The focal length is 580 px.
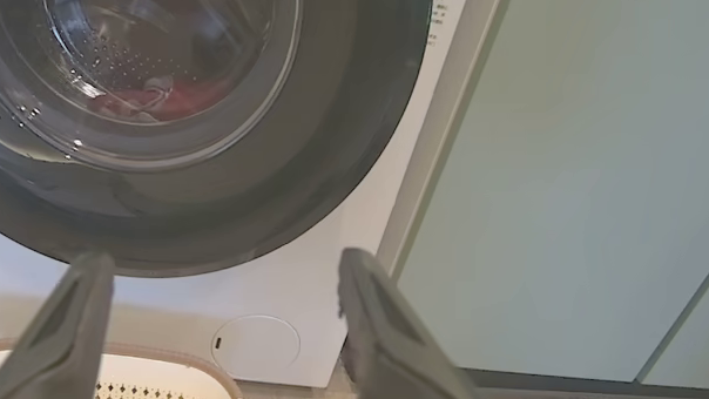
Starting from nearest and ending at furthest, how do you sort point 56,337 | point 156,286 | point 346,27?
point 56,337, point 346,27, point 156,286

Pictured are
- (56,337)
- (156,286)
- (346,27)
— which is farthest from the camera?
(156,286)

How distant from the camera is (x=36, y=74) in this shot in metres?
0.503

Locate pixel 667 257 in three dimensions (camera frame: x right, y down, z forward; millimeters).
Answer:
(374, 71, 777)

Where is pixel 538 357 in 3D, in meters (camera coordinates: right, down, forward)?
(0.240, 0.211, 0.826)

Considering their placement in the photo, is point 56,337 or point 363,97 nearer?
point 56,337

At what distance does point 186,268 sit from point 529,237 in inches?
15.66

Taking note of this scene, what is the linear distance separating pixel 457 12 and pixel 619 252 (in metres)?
0.385

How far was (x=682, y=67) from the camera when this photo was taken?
2.085 feet

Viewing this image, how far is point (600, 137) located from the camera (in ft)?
2.156

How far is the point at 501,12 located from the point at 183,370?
46.3cm

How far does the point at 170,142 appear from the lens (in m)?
0.545

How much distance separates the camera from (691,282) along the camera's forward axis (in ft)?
2.657

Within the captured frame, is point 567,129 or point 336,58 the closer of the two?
point 336,58

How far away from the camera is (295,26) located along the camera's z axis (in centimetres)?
50.5

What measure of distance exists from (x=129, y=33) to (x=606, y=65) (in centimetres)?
46.0

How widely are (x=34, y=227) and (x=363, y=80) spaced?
1.127ft

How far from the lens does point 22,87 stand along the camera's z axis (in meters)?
0.504

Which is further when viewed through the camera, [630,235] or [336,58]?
[630,235]

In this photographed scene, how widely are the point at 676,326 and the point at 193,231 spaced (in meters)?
0.669

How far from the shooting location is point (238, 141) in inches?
21.00

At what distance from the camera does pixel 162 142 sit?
0.545 m

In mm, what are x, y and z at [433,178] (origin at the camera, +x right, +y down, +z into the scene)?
(81, -22, 640)
